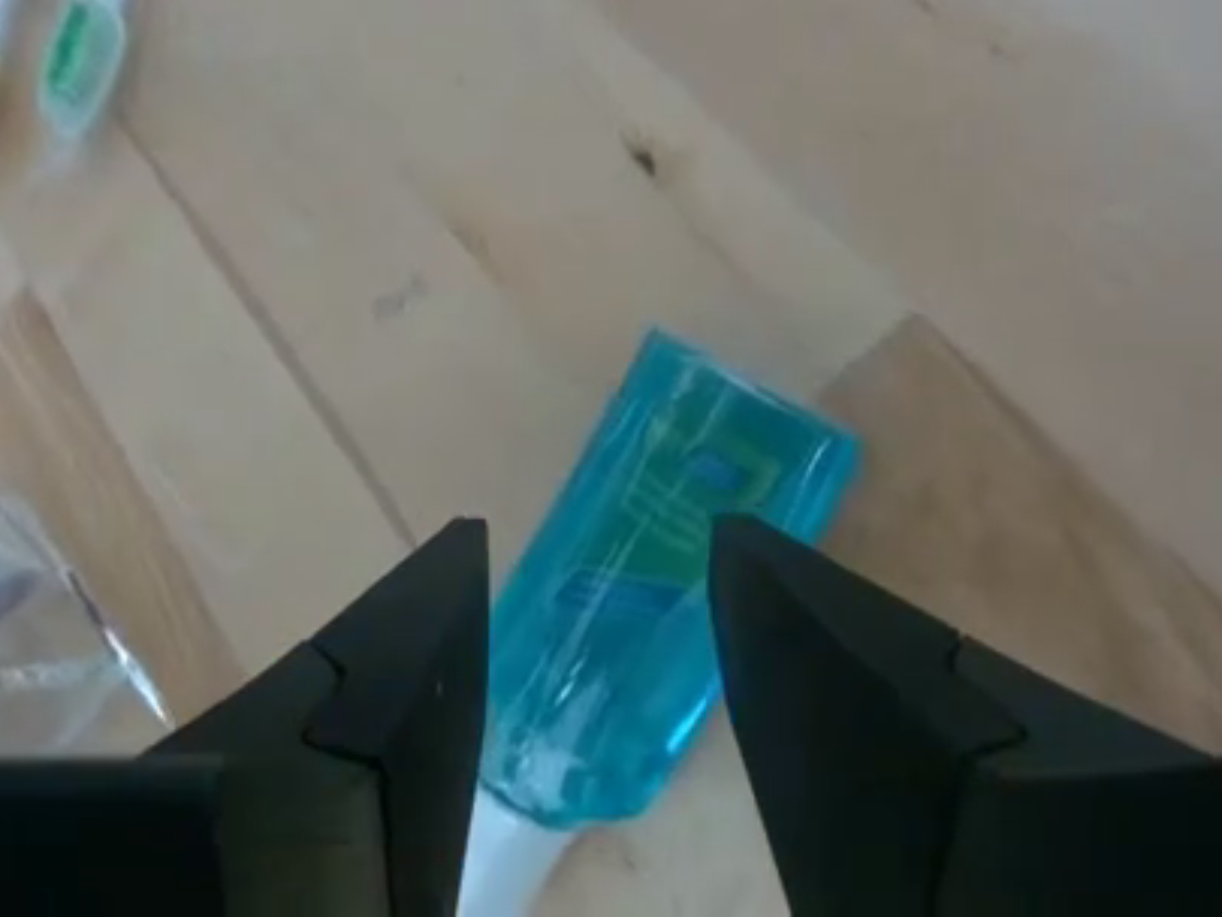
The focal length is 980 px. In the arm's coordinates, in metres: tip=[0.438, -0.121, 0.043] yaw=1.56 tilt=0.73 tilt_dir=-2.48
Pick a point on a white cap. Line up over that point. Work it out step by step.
White cap: at (517, 852)
Spot straight below the gripper: (745, 561)
Error right in the picture ≈ -0.032 m
Error up in the picture ≈ -0.042 m
Picture right, in the arm's axes = (cos(yaw), sin(yaw)) = (cos(1.56), sin(1.56)) = (0.011, 1.000)
Picture up, in the arm's axes = (-sin(yaw), cos(yaw)) = (-1.000, 0.011)
Move = error right * picture right + error up * picture up = -0.032 * (0.011, 1.000) + (-0.042) * (-1.000, 0.011) = (0.042, -0.032) m
Target = tip + move = (0.438, -0.121) + (0.042, -0.032) = (0.480, -0.153) m
Length of the move = sqrt(0.042^2 + (-0.032)^2) = 0.053 m
Lined up to begin with (within 0.02 m)? 0.053 >= 0.02, so no
